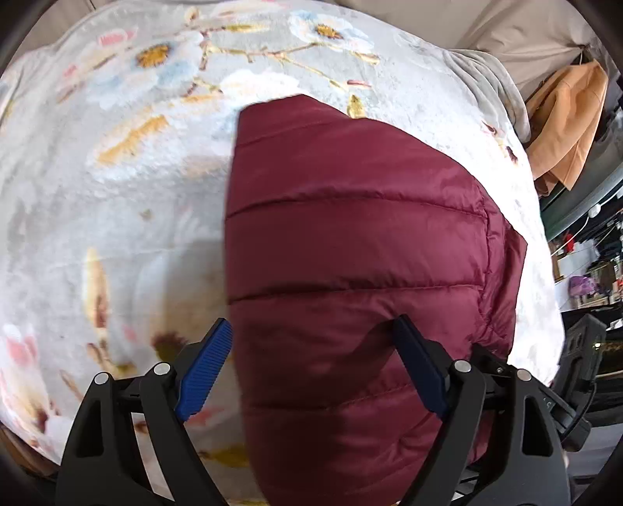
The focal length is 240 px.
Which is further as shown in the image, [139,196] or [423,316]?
[139,196]

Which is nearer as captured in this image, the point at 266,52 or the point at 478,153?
the point at 266,52

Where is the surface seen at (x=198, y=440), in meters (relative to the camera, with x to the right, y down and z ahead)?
(-0.100, 0.166, 0.149)

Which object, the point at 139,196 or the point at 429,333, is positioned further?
the point at 139,196

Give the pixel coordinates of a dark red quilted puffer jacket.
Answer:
(350, 253)

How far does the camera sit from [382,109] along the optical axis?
307 mm

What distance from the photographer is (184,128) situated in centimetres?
22.9

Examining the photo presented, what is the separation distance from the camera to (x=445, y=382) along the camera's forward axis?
62 millimetres

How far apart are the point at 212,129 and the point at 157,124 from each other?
78mm

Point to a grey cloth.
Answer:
[486,78]

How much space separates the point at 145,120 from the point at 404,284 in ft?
1.10

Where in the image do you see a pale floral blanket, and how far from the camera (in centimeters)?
(116, 175), 19.4 centimeters

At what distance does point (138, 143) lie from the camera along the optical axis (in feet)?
0.69

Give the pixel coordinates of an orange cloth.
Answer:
(564, 125)

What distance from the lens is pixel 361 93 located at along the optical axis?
306 millimetres

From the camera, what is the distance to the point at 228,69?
26.7 cm

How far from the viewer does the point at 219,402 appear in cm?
16.5

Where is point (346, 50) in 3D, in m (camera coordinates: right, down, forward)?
(0.064, -0.362, 0.312)

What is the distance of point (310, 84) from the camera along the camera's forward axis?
0.946ft

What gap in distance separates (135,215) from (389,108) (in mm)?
372

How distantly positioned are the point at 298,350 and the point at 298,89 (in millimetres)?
329
